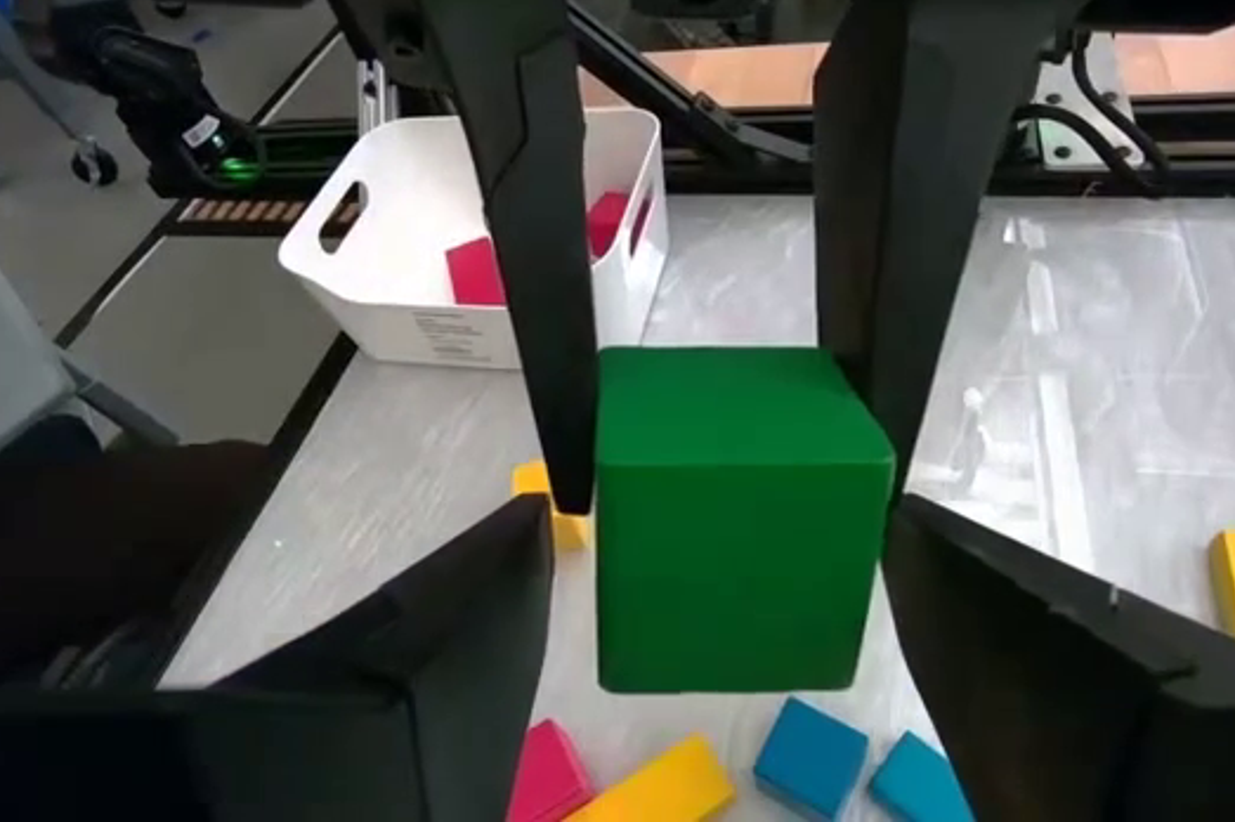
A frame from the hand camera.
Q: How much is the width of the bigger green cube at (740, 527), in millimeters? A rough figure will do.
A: 29 mm
